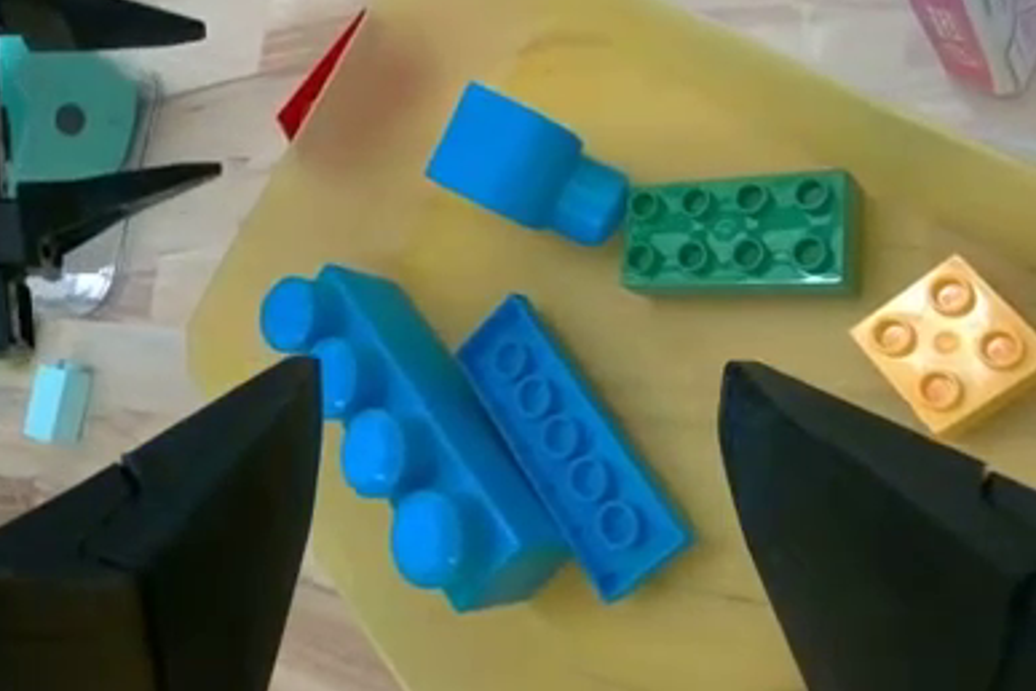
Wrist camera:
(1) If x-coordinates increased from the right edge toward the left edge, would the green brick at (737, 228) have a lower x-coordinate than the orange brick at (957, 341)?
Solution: No
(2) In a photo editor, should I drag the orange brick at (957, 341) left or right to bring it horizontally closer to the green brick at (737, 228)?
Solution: Left
